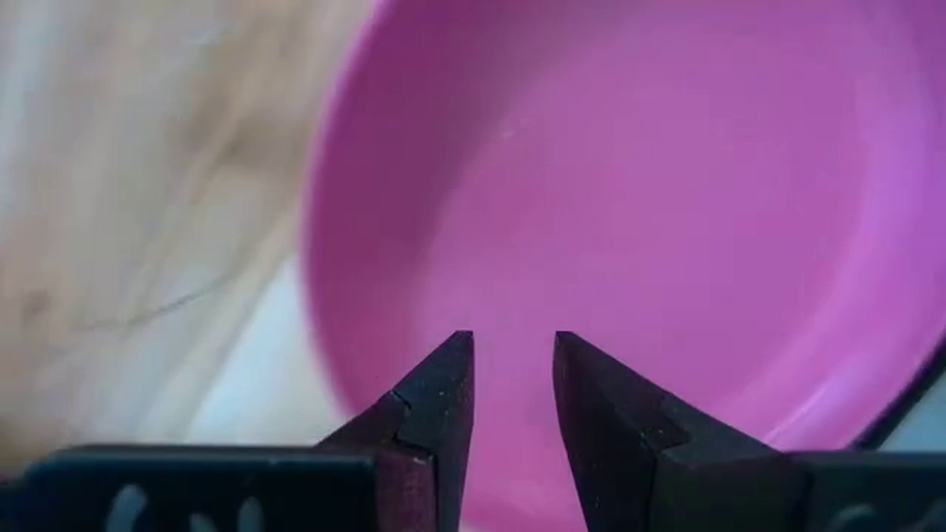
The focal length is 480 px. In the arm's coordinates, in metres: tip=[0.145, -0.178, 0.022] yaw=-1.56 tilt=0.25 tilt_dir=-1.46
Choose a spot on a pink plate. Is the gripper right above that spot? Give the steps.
Pink plate: at (639, 172)
Spot straight below the gripper: (480, 296)
Gap right in the image: about 0.047 m
Gap up in the image: about 0.035 m
Image right, in the arm's axes = (cos(yaw), sin(yaw)) = (cos(-1.56), sin(-1.56)) = (0.011, -1.000)
Image up, in the arm's axes = (-sin(yaw), cos(yaw)) = (1.000, 0.011)
Move = gap right * image right + gap up * image up = 0.047 * (0.011, -1.000) + 0.035 * (1.000, 0.011) = (0.036, -0.047) m
Goal = tip + move = (0.145, -0.178) + (0.036, -0.047) = (0.181, -0.225) m
Length of the move = sqrt(0.036^2 + (-0.047)^2) = 0.059 m
Lined up (within 0.02 m)? 0.059 >= 0.02, so no
